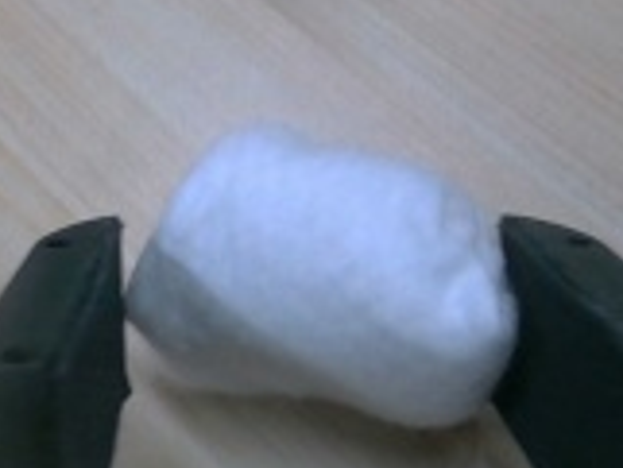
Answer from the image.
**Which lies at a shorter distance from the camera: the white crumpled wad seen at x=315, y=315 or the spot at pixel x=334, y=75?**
The white crumpled wad seen at x=315, y=315.

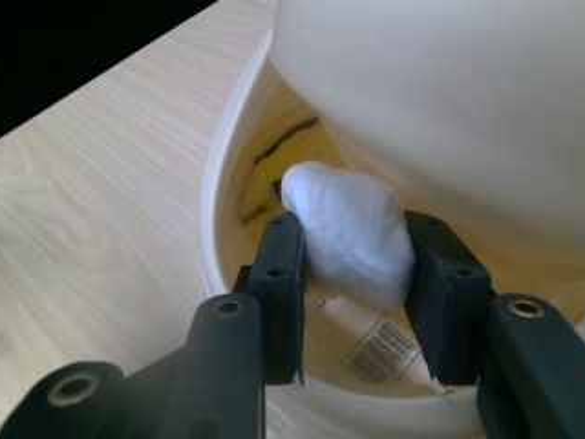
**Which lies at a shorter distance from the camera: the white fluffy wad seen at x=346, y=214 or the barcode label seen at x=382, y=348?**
The white fluffy wad.

